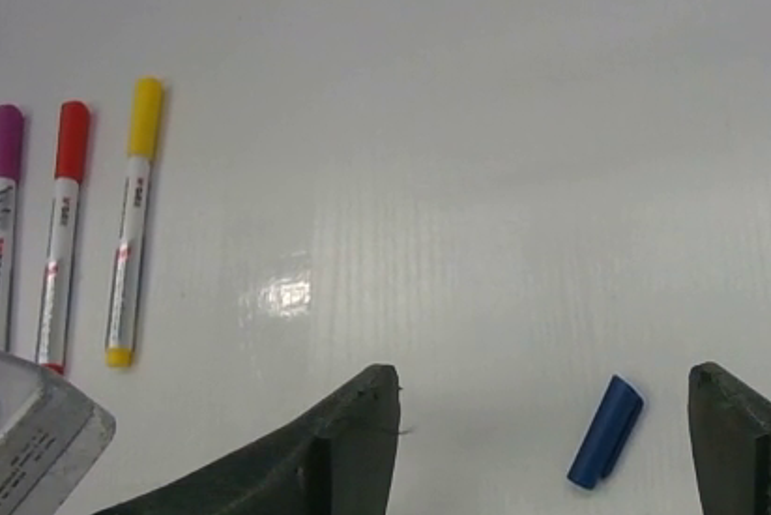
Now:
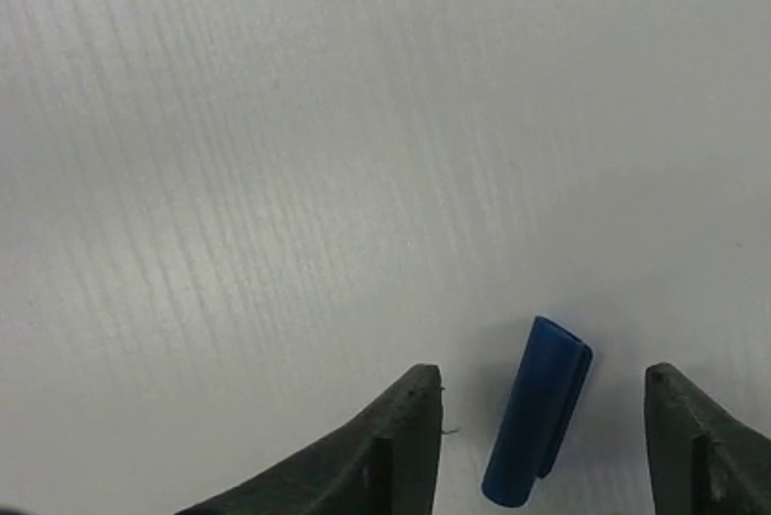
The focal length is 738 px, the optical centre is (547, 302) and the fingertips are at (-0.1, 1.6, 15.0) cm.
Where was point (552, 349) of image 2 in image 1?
[620, 396]
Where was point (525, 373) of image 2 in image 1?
[602, 410]
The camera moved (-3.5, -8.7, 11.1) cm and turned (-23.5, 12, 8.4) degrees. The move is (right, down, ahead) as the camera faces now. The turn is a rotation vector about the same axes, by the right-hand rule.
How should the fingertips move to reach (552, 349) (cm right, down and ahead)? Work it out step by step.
Same point in image 1: (620, 396)
Lens distortion: small
Without the rotation = (620, 396) rotated by (23.5, -12, -8.4) degrees = (453, 86)
Disparity in y = 86 − 349 = -263 px
Pixels from centre = 86 − 302 = -216 px
Depth = (focal length × move down − pixels from centre × move ahead) ÷ disparity = (738 × (-8.7) − (-216) × 11.1) ÷ (-263) = (-6420.6 − (-2397.6)) ÷ (-263) = -4023 ÷ (-263) = 15.3 cm
Right of the camera = (x − centre x) × depth ÷ focal length = (552 − 547) × 15.3 ÷ 738 = 0.1 cm
Down from the camera = (y − centre y) × depth ÷ focal length = (349 − 302) × 15.3 ÷ 738 = 1.0 cm
From the fingertips = (right, down, depth) − fingertips = (0.1, 1.0, 15.3) − (-0.1, 1.6, 15.0) = (0.2, -0.6, 0.3) cm
Is that point where the fingertips would close? maybe
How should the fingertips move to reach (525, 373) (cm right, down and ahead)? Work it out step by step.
Same point in image 1: (602, 410)
Lens distortion: small
Without the rotation = (602, 410) rotated by (23.5, -12, -8.4) degrees = (437, 104)
Disparity in y = 104 − 373 = -269 px
Pixels from centre = 104 − 302 = -198 px
Depth = (focal length × move down − pixels from centre × move ahead) ÷ disparity = (738 × (-8.7) − (-198) × 11.1) ÷ (-269) = (-6420.6 − (-2197.8)) ÷ (-269) = -4222.8 ÷ (-269) = 15.7 cm
Right of the camera = (x − centre x) × depth ÷ focal length = (525 − 547) × 15.7 ÷ 738 = -0.5 cm
Down from the camera = (y − centre y) × depth ÷ focal length = (373 − 302) × 15.7 ÷ 738 = 1.5 cm
From the fingertips = (right, down, depth) − fingertips = (-0.5, 1.5, 15.7) − (-0.1, 1.6, 15.0) = (-0.4, -0.1, 0.7) cm
Is that point where the fingertips would close? maybe
